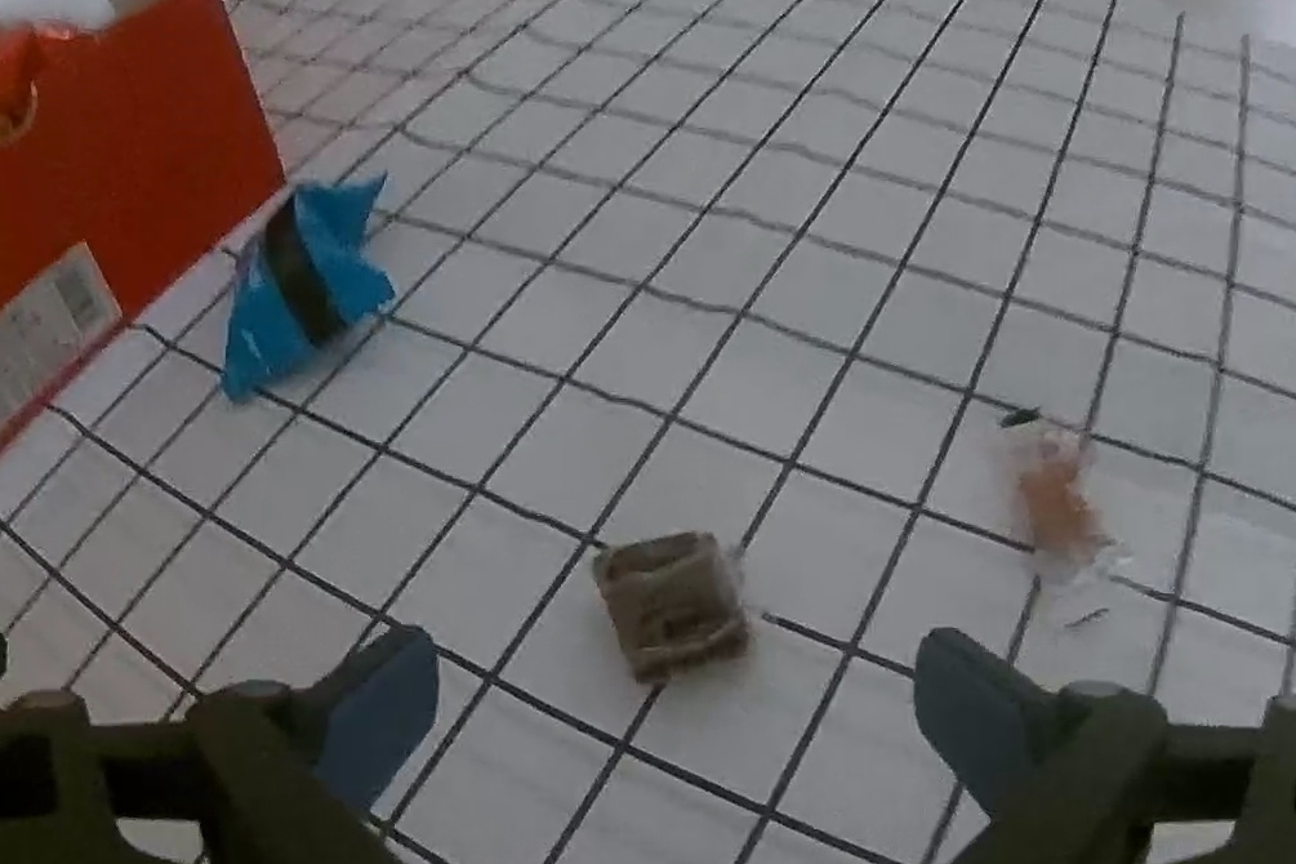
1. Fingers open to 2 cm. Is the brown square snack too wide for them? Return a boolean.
true
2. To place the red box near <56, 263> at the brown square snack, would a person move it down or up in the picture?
down
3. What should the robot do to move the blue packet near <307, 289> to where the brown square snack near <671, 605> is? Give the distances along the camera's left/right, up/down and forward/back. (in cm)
right by 11.9 cm, then down by 8.4 cm, then back by 8.0 cm
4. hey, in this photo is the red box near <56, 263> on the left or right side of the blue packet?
left
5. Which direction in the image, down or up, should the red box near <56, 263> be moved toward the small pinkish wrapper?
down
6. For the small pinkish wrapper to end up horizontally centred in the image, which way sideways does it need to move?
left
